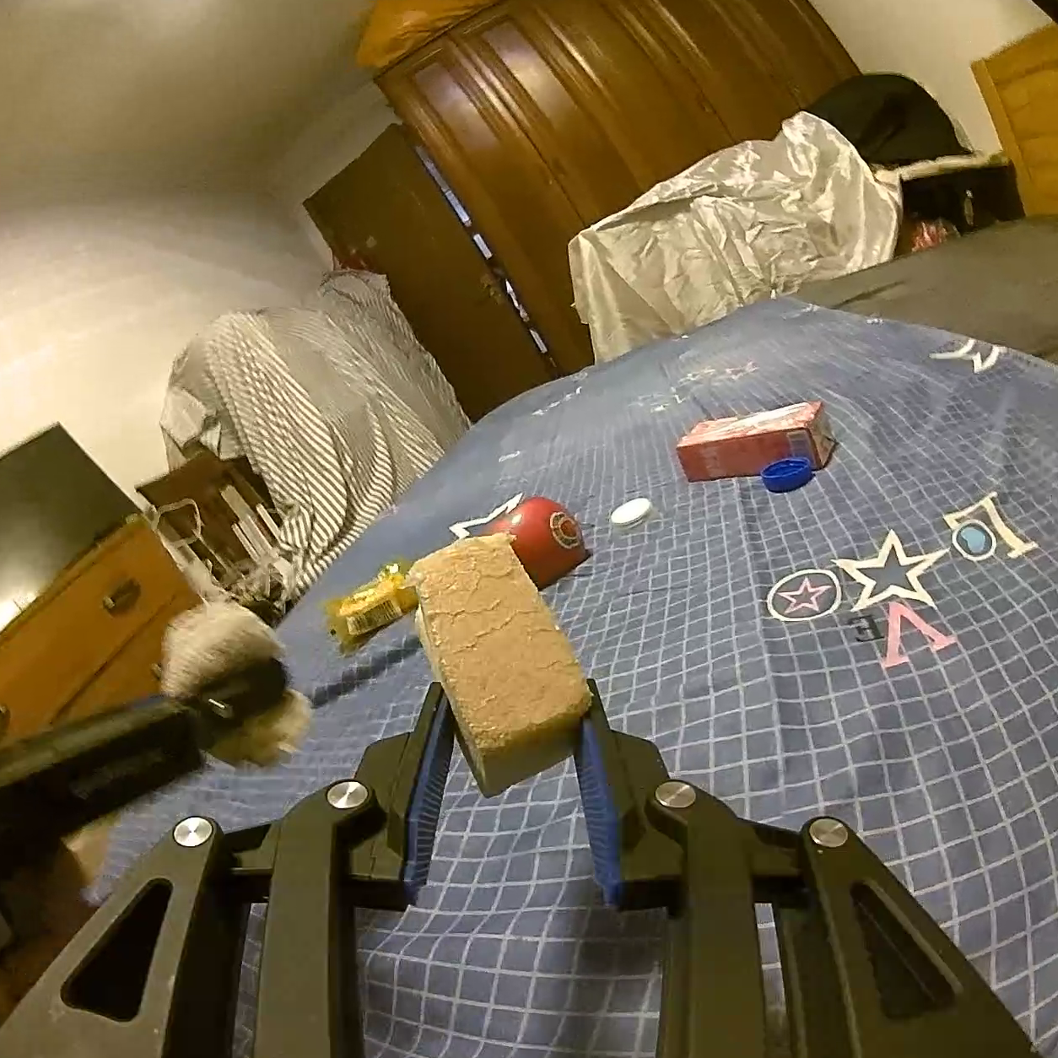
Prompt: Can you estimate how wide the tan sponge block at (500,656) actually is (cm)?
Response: 2.9 cm, roughly.

